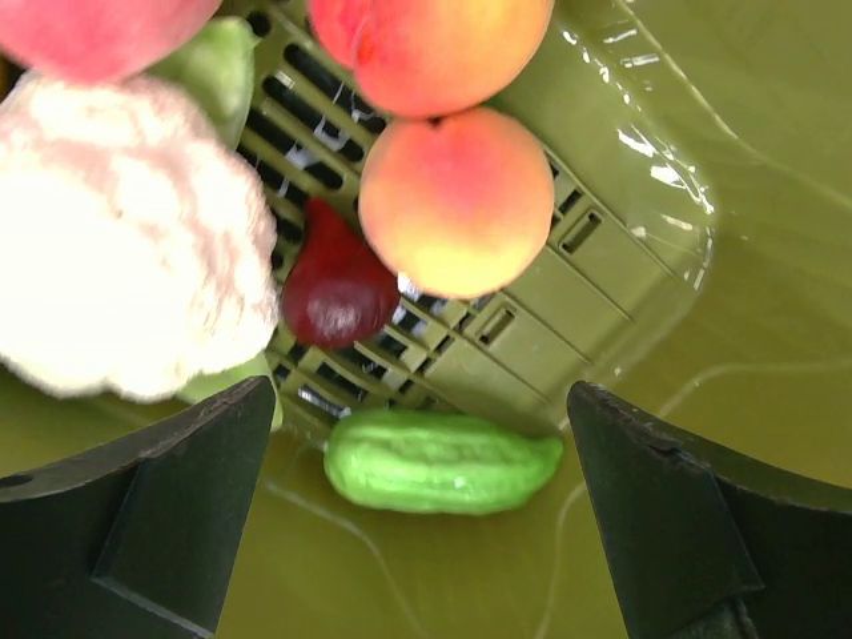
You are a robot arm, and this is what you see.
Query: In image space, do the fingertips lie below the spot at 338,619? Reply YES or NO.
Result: NO.
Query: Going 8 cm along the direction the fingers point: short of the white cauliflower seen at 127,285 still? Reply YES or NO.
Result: NO.
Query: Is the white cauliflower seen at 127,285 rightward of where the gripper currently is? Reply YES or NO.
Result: NO.
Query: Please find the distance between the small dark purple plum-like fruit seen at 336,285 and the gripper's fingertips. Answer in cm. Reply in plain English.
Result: Estimated at 7.7 cm.
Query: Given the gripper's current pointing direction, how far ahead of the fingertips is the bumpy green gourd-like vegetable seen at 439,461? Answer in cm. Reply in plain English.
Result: Approximately 3.2 cm.
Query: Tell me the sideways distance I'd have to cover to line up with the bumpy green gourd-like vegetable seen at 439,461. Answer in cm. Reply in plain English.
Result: About 0.8 cm to the right, I think.
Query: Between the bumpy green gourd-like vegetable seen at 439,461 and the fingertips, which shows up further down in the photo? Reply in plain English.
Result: In the photo, the bumpy green gourd-like vegetable seen at 439,461 appears further down.
